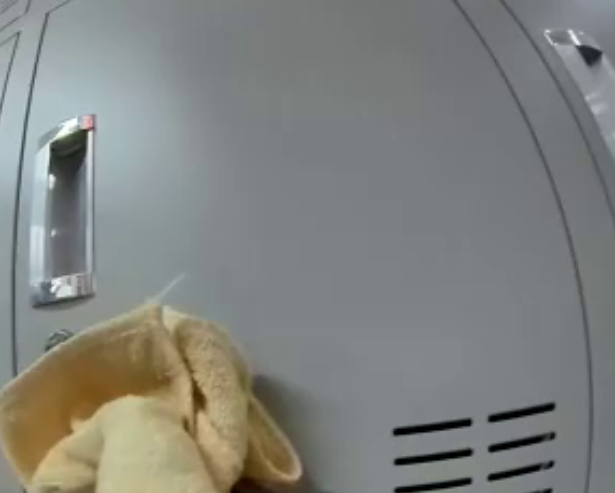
- Estimate how far from the lens the surface at <291, 257> is. Reply in plain English.
- I'd estimate 4.9 inches.
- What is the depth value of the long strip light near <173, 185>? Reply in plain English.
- I can't answer that: there isn't a long strip light in the photo.
